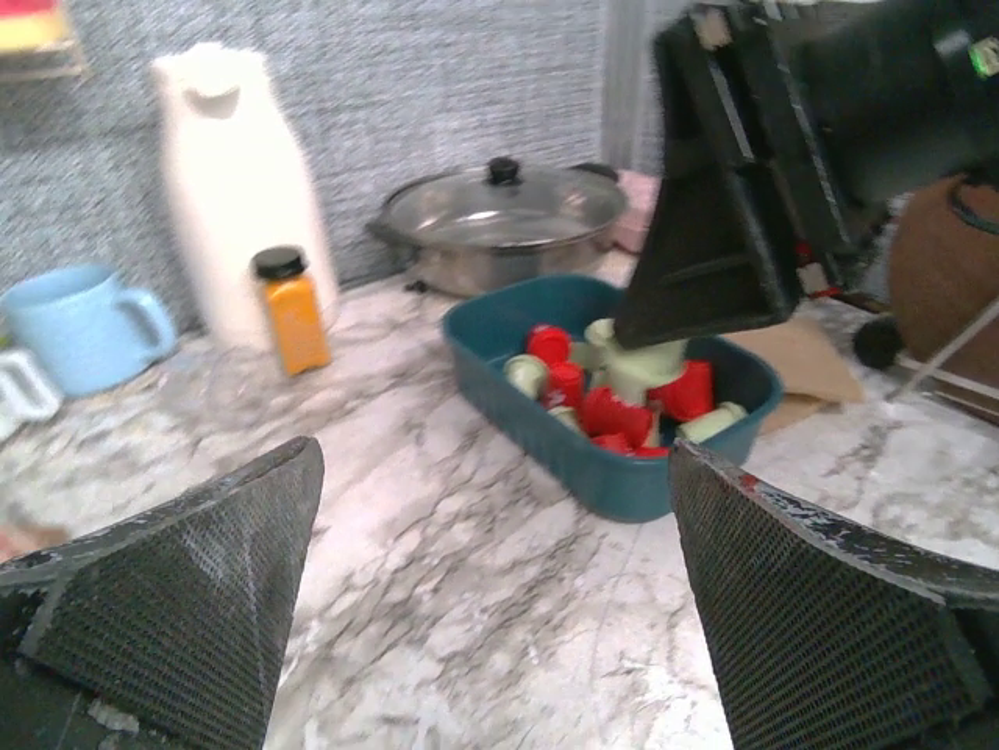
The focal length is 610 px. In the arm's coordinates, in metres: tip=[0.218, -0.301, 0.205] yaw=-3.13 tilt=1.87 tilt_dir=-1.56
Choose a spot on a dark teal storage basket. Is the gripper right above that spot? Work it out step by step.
Dark teal storage basket: pixel (622, 488)
Going straight down, the gripper lands: below the image
Error right in the image ~ 0.075 m
Error up in the image ~ 0.153 m
Image right, in the arm's axes = (cos(yaw), sin(yaw)) = (cos(-3.13), sin(-3.13)) = (-1.000, -0.012)
Image up, in the arm's axes = (-sin(yaw), cos(yaw)) = (0.012, -1.000)
Move = error right * image right + error up * image up = 0.075 * (-1.000, -0.012) + 0.153 * (0.012, -1.000) = (-0.073, -0.154) m
Target = tip + move = (0.218, -0.301) + (-0.073, -0.154) = (0.145, -0.455) m
Distance to move = sqrt((-0.073)**2 + (-0.154)**2) = 0.170 m
Lined up (within 0.02 m)? 0.170 >= 0.02, so no
